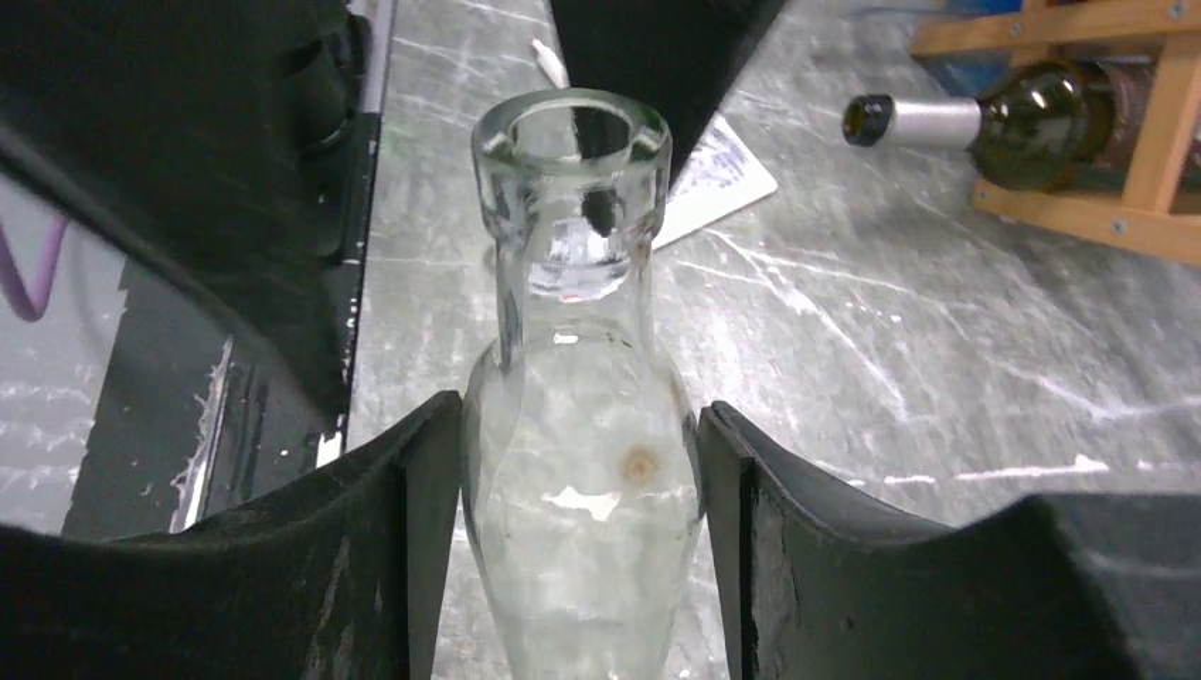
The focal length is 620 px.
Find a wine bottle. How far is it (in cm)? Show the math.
Position in the image: (1048, 126)
Opposite edges: (843, 125), (1140, 125)
Size in the image = 1140 − 843 = 297 px
Actual size ≈ 15.5 cm
Distance from the camera = focal length × actual size / size in the image = 620 × 15.5 / 297 = 32.4 cm
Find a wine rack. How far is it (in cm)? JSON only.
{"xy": [1145, 220], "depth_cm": 31.1}
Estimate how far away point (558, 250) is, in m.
0.092
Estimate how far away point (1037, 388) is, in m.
0.376
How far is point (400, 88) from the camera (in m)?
0.419
